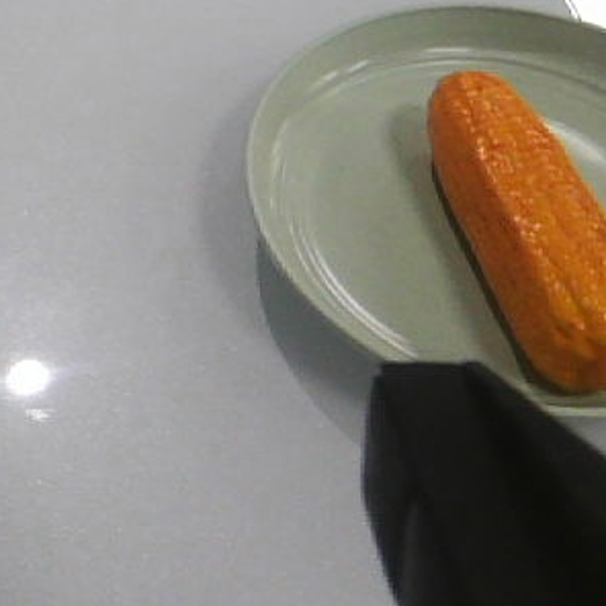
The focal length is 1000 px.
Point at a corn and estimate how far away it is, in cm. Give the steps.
Location: (574, 297)
Edge pixels: (480, 267), (594, 194)
Apparent span = √((594 - 480)² + (267 - 194)²) = 135 px
Physical span ≈ 4.4 cm
Distance = focal length × physical span / apparent span = 1000 × 4.4 / 135 = 32.6 cm
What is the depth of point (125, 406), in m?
0.334
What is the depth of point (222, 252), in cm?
37.6
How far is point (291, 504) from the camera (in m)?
0.313
